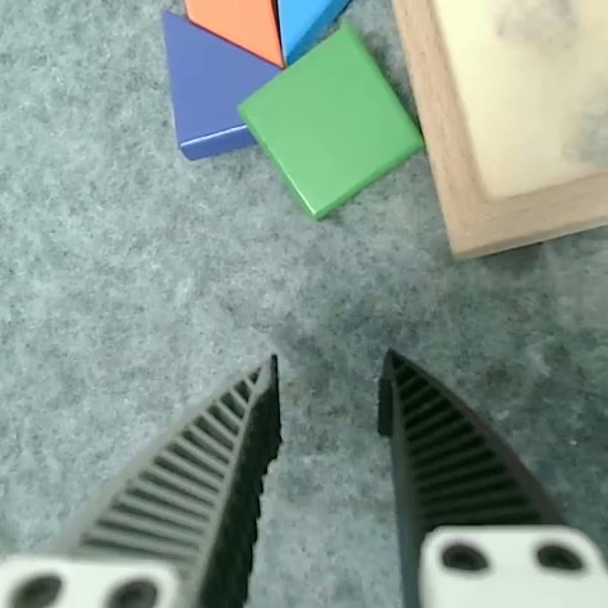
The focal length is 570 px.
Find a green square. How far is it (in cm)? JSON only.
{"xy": [331, 120], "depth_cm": 14.3}
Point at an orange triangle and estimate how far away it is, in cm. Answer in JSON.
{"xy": [246, 24], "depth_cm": 16.1}
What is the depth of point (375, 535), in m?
0.139
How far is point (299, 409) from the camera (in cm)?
14.7
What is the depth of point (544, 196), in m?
0.130
